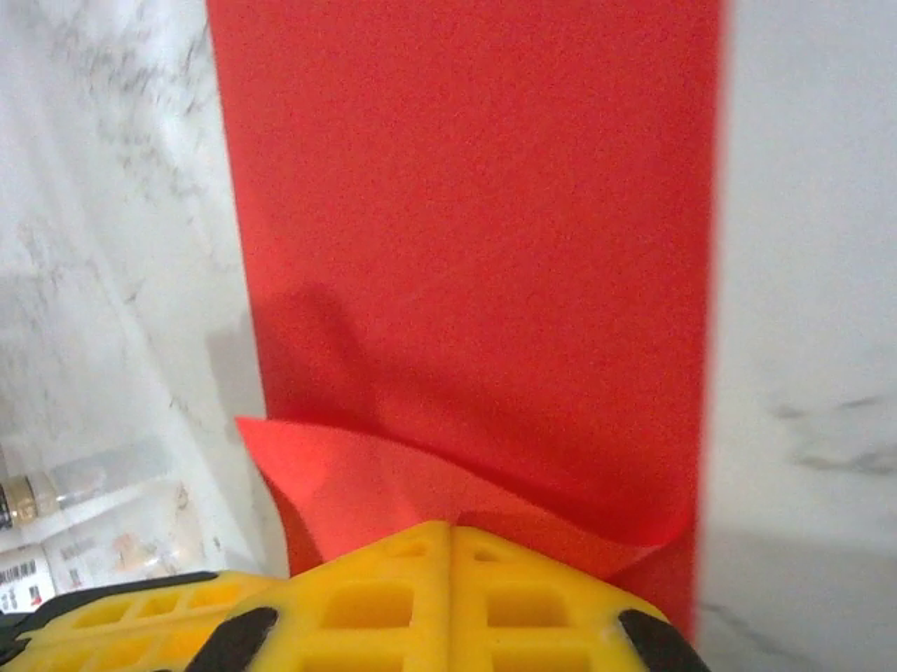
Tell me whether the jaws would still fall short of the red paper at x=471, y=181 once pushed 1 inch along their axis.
No
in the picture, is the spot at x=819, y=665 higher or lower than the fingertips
Lower
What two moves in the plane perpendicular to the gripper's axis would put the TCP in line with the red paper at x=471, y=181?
Right by 0.3 centimetres, up by 6.0 centimetres
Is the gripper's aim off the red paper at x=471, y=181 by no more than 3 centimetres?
No
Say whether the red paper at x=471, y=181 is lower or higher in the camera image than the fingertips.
Higher
